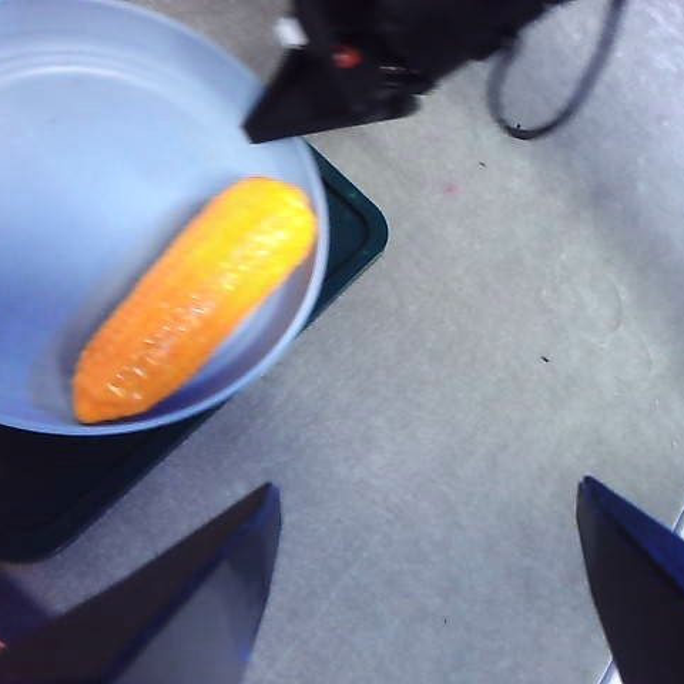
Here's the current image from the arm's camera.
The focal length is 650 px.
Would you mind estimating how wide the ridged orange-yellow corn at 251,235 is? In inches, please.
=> About 1.7 inches.
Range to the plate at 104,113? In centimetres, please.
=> About 30.3 centimetres.
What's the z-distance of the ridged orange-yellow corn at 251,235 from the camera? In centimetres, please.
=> About 29.6 centimetres.
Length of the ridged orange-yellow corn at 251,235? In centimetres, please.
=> About 14.3 centimetres.
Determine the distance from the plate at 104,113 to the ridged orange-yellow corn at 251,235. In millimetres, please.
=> About 91 millimetres.
